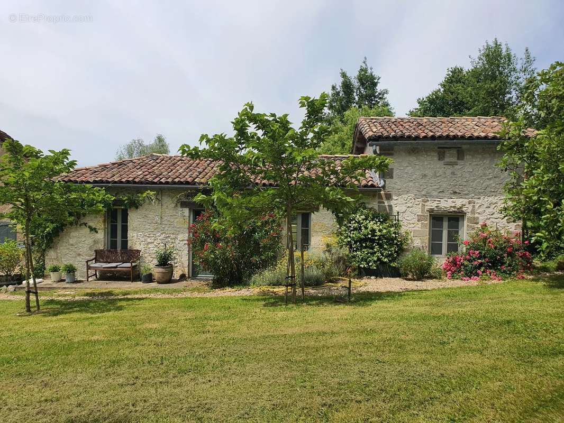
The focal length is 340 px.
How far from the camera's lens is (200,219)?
1017cm

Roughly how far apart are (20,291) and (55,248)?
1718 mm

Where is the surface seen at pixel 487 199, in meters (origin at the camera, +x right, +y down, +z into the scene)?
(6.26, -0.38, 10.32)

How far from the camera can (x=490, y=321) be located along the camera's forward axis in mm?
5273

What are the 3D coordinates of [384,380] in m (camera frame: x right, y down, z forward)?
(1.07, 1.76, 3.52)

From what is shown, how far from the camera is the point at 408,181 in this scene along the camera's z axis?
10.5 meters

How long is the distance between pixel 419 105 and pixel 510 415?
2860 cm

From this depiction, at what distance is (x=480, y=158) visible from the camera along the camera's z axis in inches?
407

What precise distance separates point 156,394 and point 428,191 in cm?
946

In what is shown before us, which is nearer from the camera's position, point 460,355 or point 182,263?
point 460,355

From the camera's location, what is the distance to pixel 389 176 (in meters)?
10.5

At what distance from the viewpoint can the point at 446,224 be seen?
10.6 meters

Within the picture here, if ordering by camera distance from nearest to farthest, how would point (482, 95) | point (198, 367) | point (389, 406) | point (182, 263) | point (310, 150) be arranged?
point (389, 406) < point (198, 367) < point (310, 150) < point (182, 263) < point (482, 95)

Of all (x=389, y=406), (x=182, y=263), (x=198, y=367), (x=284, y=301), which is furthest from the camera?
(x=182, y=263)

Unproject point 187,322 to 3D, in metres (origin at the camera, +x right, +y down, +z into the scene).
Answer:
(-1.66, 1.95, 5.93)

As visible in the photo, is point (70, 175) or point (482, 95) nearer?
point (70, 175)

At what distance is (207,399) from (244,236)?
21.8 feet

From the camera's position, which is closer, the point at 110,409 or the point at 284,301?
the point at 110,409

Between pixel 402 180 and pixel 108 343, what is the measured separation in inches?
349

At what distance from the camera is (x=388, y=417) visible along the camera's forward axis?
290cm

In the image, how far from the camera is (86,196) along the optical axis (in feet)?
22.5

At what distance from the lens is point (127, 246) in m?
10.9

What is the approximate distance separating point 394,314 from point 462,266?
4.91m
